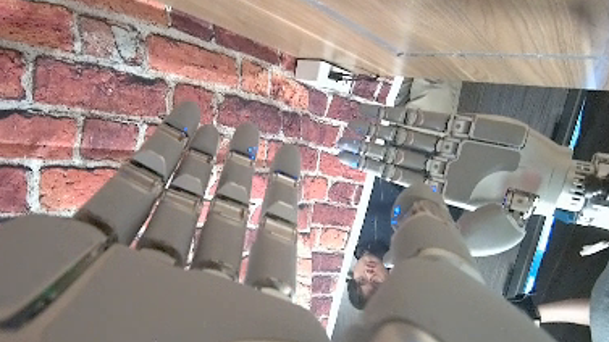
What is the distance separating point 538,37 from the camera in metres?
0.489

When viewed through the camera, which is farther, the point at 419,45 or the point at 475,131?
the point at 419,45

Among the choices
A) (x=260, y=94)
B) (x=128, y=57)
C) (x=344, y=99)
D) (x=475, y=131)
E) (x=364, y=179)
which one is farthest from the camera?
(x=364, y=179)

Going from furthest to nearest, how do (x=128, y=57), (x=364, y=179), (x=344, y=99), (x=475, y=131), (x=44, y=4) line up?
1. (x=364, y=179)
2. (x=344, y=99)
3. (x=128, y=57)
4. (x=44, y=4)
5. (x=475, y=131)

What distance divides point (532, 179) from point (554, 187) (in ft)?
0.075

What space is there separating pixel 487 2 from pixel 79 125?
51.9cm

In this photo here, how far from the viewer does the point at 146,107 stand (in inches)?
21.77

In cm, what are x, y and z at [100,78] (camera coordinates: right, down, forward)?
(-30.6, -12.9, 49.8)

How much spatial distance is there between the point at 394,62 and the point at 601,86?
1.045 ft

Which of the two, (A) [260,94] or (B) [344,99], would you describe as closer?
(A) [260,94]

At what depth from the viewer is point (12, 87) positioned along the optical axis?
41.5 centimetres

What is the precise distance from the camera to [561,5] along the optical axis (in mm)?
391

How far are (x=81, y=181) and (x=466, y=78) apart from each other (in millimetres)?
736

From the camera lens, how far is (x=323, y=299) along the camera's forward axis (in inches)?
45.88

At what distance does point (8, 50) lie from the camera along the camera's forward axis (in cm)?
41.3

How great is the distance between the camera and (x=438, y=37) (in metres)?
0.548

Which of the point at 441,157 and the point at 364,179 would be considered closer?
the point at 441,157

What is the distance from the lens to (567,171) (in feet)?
1.290

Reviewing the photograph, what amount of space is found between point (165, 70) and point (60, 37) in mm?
161

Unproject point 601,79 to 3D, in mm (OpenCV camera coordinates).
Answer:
(442, -127, 643)

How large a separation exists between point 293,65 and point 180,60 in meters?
0.320

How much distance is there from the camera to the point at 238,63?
708mm

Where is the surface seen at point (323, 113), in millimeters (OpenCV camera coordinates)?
(43, -140, 988)
